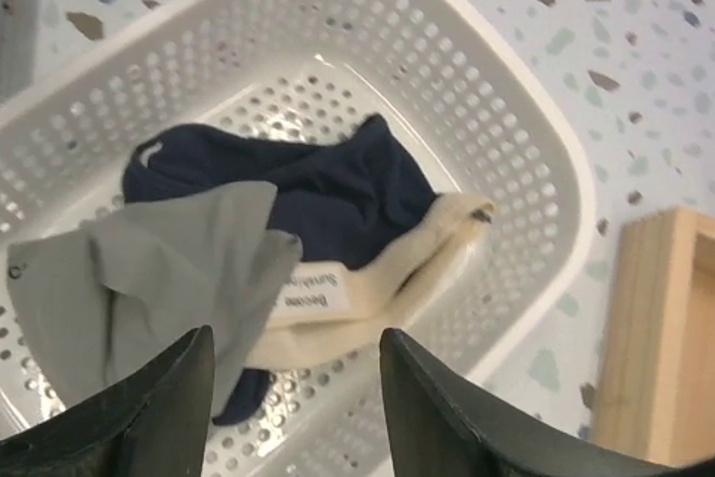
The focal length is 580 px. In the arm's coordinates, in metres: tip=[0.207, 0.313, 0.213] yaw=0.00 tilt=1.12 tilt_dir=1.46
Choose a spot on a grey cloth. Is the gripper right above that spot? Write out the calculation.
Grey cloth: pixel (107, 291)
Where the gripper would land: (236, 373)
Gap right in the picture ≈ -0.066 m
Gap up in the picture ≈ 0.040 m
Picture right, in the arm's axes = (cos(yaw), sin(yaw)) = (cos(0.00), sin(0.00)) = (1.000, 0.000)
Picture up, in the arm's axes = (-sin(yaw), cos(yaw)) = (0.000, 1.000)
Move = gap right × picture right + gap up × picture up = -0.066 × (1.000, 0.000) + 0.040 × (0.000, 1.000) = (-0.066, 0.040) m
New position = tip + move = (0.207, 0.313) + (-0.066, 0.040) = (0.141, 0.353) m
Distance to move = √((-0.066)² + 0.040²) = 0.077 m
Lined up (within 0.02 m)? 0.077 ≥ 0.02, so no
